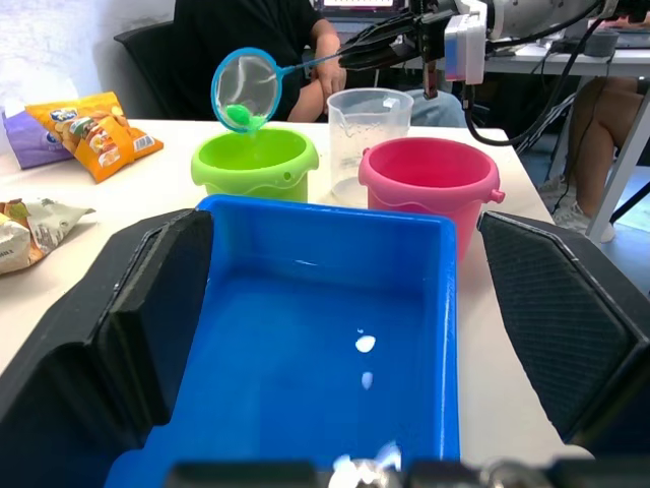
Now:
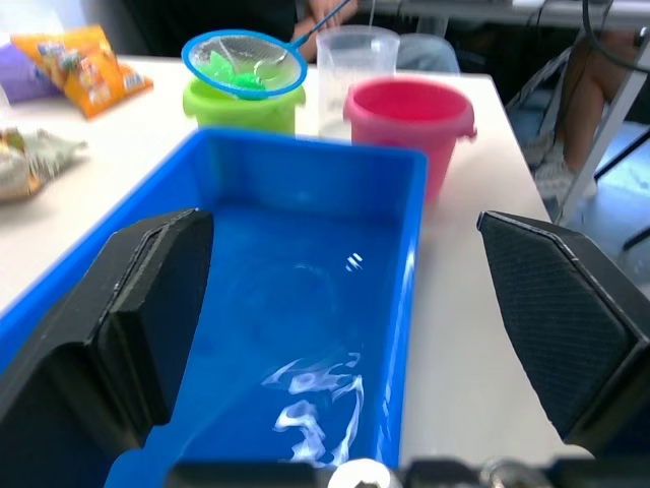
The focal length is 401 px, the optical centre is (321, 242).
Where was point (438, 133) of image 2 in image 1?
[463, 198]
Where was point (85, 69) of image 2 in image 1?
[96, 134]
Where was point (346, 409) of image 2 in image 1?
out of view
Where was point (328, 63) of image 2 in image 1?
[340, 121]
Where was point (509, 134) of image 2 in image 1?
[531, 188]
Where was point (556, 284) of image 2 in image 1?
on the gripper
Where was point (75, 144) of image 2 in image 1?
[82, 212]
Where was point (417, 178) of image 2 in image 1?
[448, 248]
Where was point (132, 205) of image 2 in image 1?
hidden
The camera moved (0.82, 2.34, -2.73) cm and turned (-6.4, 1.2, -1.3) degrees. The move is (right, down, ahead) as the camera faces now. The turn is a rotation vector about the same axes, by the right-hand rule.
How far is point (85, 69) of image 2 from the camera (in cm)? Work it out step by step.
Same point in image 1: (96, 134)
Lens distortion: small
Without the rotation = (96, 134) rotated by (6.4, -1.2, 1.3) degrees = (79, 77)
Parallax in y = 77 - 69 = 8 px, too small to triangulate
Depth ~ 56.3 cm
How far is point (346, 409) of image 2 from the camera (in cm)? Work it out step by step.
Same point in image 1: out of view, so can't triangulate
Depth ~ 22.8 cm
